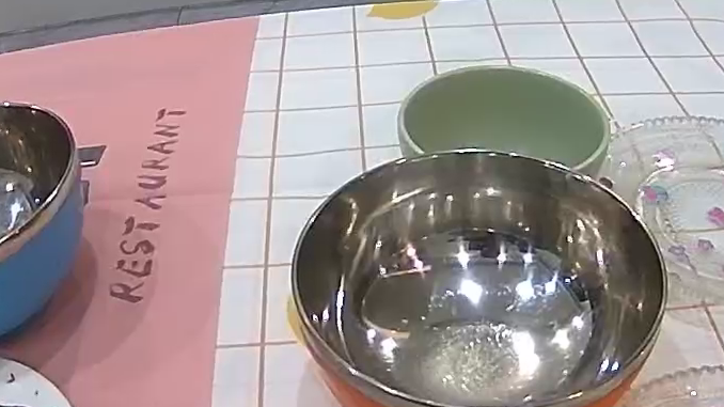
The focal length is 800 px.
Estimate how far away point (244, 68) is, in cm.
51.5
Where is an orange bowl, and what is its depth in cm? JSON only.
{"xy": [478, 296], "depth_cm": 30.3}
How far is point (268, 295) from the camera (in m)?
0.361
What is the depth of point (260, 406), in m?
0.315
